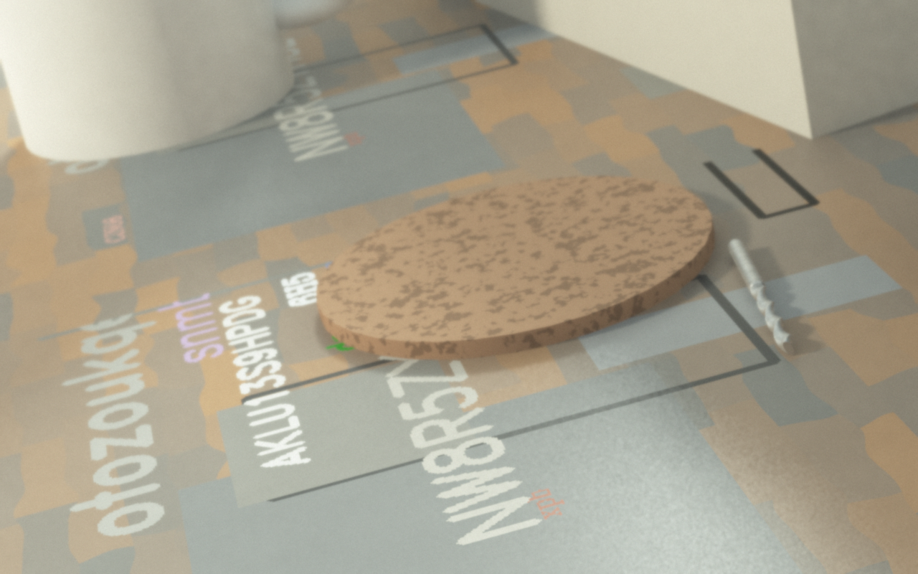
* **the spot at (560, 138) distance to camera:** 557mm
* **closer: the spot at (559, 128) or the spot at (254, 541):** the spot at (254, 541)
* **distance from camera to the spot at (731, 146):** 526mm
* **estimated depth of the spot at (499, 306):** 455mm
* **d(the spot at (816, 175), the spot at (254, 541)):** 172mm
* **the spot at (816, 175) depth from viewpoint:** 498mm
